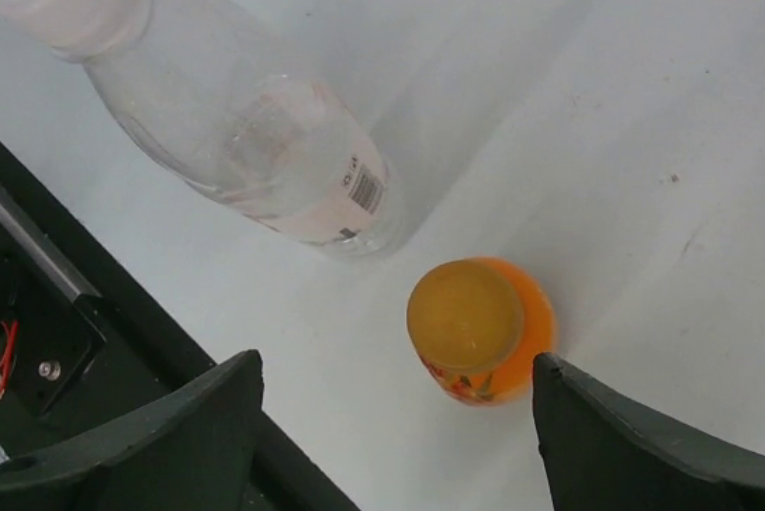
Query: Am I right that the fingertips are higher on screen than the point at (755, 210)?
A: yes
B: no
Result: B
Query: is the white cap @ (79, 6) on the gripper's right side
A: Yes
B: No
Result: B
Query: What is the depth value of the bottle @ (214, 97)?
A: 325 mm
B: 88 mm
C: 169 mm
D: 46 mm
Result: C
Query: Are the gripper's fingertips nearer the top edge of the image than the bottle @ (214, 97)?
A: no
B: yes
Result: A
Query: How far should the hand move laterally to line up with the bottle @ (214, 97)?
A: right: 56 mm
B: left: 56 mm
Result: B
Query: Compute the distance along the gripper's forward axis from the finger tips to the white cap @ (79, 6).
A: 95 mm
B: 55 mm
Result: B
